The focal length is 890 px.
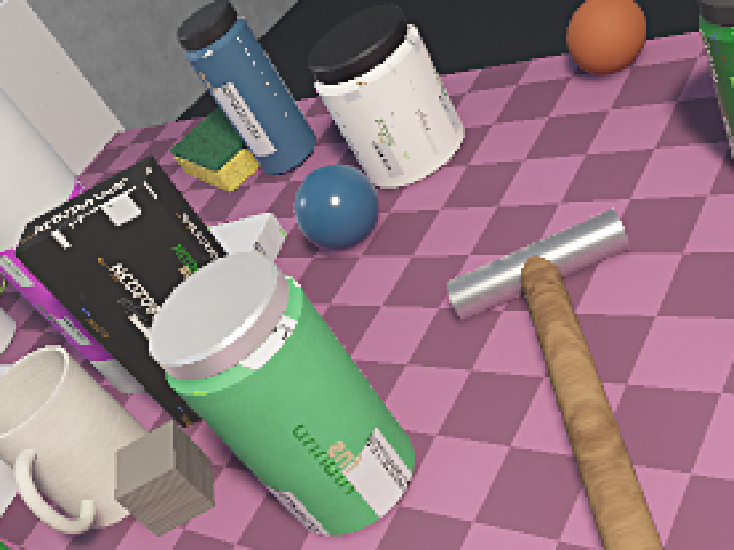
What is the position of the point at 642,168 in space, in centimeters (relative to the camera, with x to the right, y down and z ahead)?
(18.0, -6.8, 60.5)

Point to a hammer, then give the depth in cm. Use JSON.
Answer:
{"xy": [599, 447], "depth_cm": 42.3}

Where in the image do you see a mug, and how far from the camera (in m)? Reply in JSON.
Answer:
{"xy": [57, 439], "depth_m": 0.552}

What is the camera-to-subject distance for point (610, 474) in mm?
409

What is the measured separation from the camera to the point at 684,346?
0.48 m

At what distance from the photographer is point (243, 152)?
0.87 metres

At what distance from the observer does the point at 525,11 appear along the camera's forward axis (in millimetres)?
2410

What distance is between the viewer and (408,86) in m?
0.68

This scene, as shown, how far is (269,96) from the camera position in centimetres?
80.5

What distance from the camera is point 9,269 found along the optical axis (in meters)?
0.63

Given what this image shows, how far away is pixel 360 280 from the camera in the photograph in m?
0.67

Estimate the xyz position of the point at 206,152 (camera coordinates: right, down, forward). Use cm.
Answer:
(-15.8, -11.7, 89.3)
